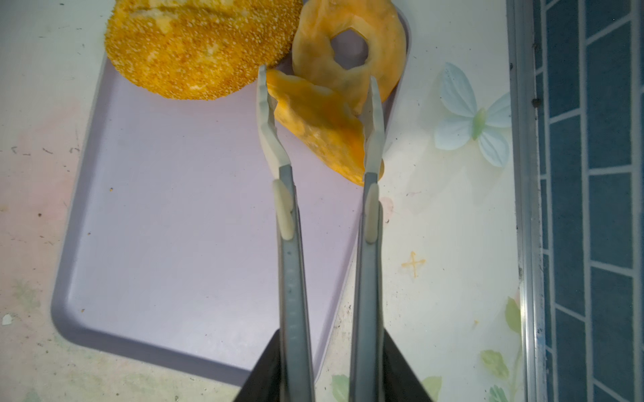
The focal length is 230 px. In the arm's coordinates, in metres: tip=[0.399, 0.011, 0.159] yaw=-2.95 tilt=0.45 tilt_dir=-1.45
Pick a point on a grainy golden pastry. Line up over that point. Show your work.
Grainy golden pastry: at (191, 49)
Where the gripper would land: (320, 259)
Error right in the picture ~ -0.097 m
Error up in the picture ~ 0.162 m
Picture right, in the arm's axes = (cos(yaw), sin(yaw)) = (cos(-2.95), sin(-2.95)) = (-0.982, -0.190)
Picture up, in the arm's axes = (-sin(yaw), cos(yaw)) = (0.190, -0.982)
Move = error right * picture right + error up * picture up = -0.097 * (-0.982, -0.190) + 0.162 * (0.190, -0.982) = (0.126, -0.141) m
New position = tip + move = (0.399, 0.011) + (0.126, -0.141) = (0.525, -0.130) m
Length of the move = sqrt(0.126**2 + (-0.141)**2) = 0.189 m
Lined up before the move (within 0.02 m)? 0.189 >= 0.02, so no
